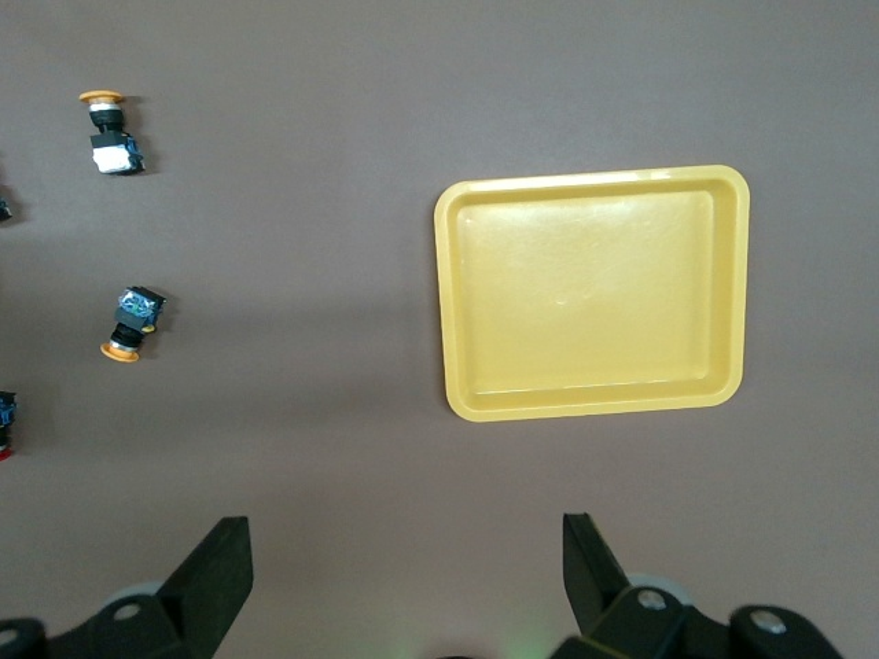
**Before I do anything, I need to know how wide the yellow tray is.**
32.9 centimetres

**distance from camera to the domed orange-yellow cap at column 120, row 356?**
58.3 centimetres

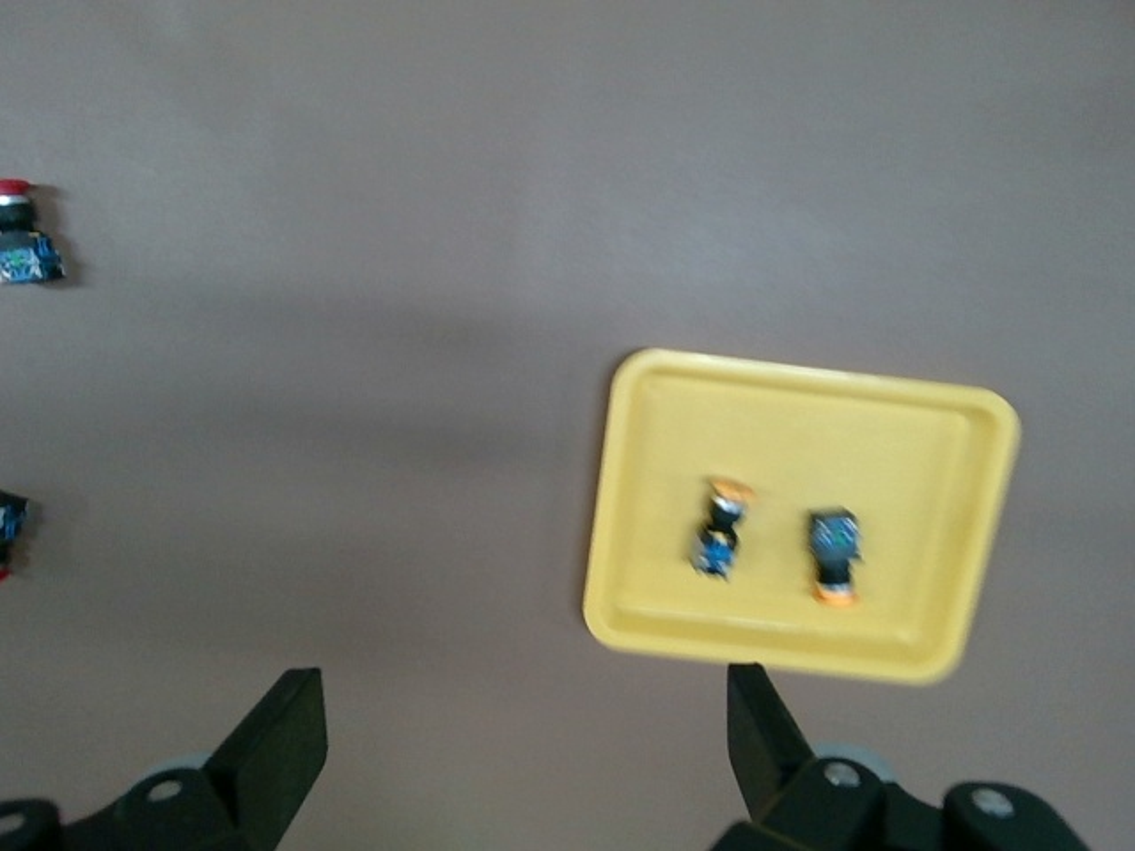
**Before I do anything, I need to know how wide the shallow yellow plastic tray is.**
33.4 centimetres

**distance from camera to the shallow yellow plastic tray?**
58.9 centimetres

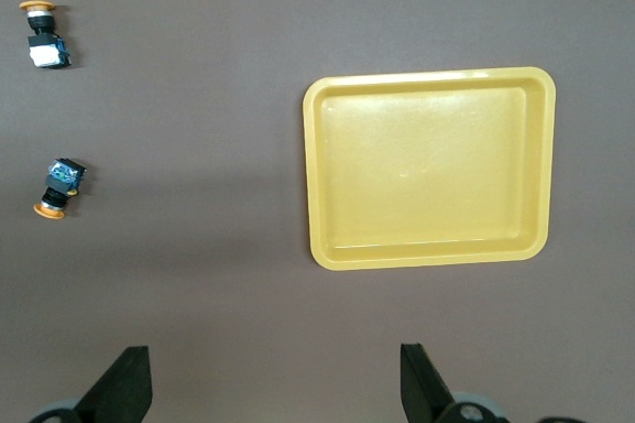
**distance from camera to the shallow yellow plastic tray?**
59.9 centimetres

